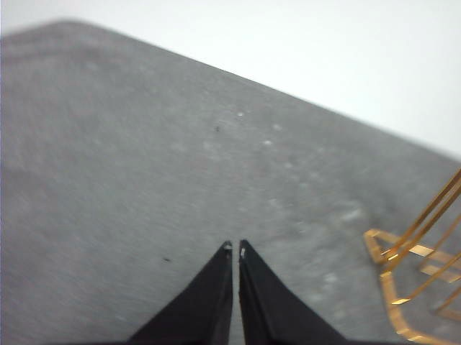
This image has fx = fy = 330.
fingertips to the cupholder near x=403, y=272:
17.9 cm right, 15.3 cm down, 18.8 cm forward
